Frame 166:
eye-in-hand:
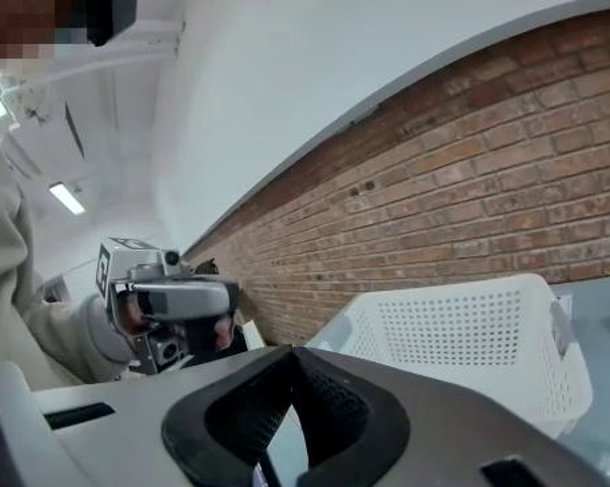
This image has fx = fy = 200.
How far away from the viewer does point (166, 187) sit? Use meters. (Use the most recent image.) Depth: 2.48 metres.
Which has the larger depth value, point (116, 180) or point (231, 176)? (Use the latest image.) The farther one is point (116, 180).
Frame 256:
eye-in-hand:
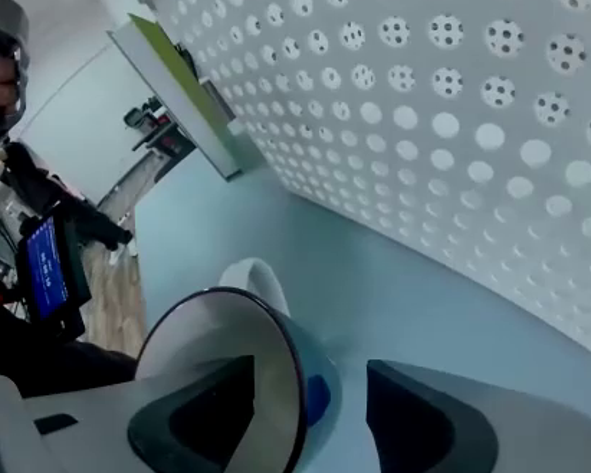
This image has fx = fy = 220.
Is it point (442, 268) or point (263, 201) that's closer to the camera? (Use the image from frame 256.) Point (442, 268) is closer to the camera.
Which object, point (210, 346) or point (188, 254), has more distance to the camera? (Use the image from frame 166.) Point (188, 254) is further.
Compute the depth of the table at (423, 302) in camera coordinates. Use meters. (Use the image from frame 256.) Depth: 0.14 metres.
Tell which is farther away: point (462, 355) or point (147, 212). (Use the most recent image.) The farther one is point (147, 212).
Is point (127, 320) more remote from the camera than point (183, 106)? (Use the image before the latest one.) no
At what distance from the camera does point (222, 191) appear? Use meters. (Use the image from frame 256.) It's 0.30 metres away.
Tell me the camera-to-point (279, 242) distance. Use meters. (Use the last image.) Around 0.21 metres.
